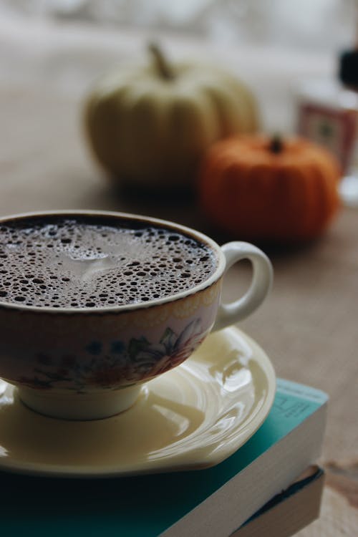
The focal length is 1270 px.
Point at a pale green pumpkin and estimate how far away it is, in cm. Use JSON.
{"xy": [165, 119], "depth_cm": 83.4}
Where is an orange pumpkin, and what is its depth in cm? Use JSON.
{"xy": [270, 187], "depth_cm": 76.3}
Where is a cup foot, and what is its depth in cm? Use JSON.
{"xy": [79, 403], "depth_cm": 42.1}
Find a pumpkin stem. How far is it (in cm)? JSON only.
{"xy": [161, 62], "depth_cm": 87.5}
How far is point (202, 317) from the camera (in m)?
0.416
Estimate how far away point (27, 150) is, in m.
0.945
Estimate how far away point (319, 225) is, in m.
0.781
